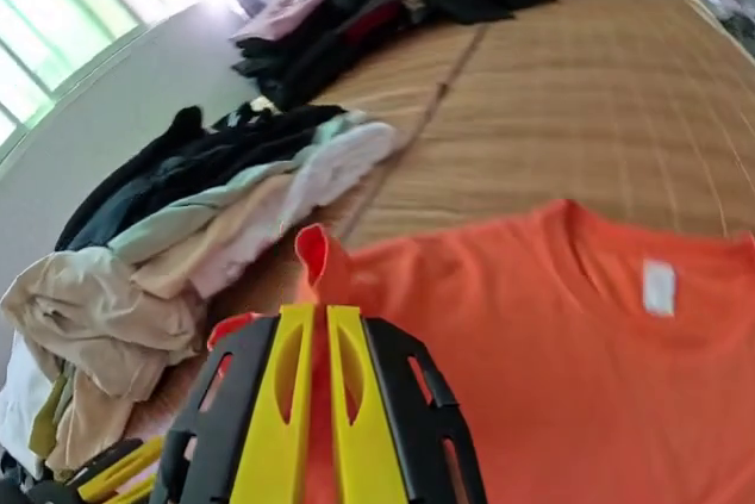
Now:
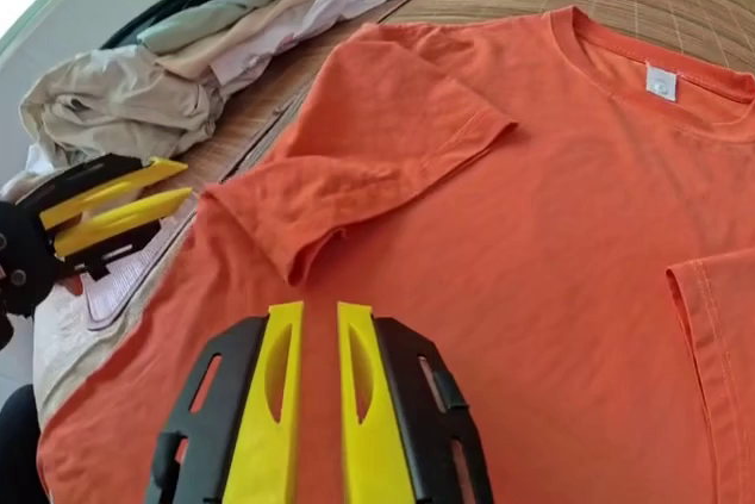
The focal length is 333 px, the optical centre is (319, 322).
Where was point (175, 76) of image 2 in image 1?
[155, 298]
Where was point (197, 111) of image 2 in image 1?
[181, 330]
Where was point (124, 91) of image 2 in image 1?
[104, 309]
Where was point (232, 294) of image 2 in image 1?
out of view
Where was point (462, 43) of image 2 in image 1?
[450, 264]
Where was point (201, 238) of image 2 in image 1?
out of view
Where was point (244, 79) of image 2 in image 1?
[225, 284]
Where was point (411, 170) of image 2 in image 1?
hidden
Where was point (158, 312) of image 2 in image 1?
out of view
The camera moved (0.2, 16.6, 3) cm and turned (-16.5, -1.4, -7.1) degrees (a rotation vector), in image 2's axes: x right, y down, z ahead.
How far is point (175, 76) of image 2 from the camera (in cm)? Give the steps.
In image 1: (155, 298)
Lens distortion: too large to triangulate
Estimated depth ~ 37.7 cm
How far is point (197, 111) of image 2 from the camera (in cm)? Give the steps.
In image 1: (181, 330)
Lens distortion: too large to triangulate
Estimated depth ~ 40.9 cm
